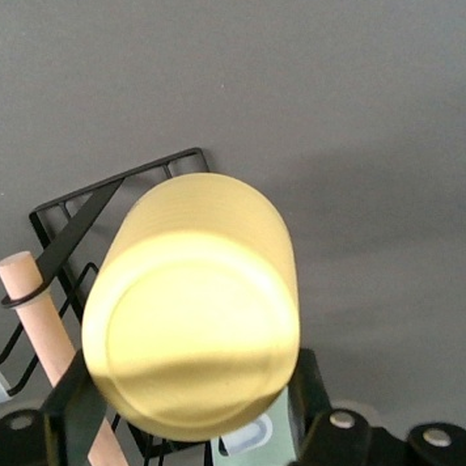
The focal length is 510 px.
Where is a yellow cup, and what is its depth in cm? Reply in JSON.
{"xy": [190, 340], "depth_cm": 13.6}
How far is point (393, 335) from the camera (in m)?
0.398
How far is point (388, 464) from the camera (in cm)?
10.6
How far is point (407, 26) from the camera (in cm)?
33.3
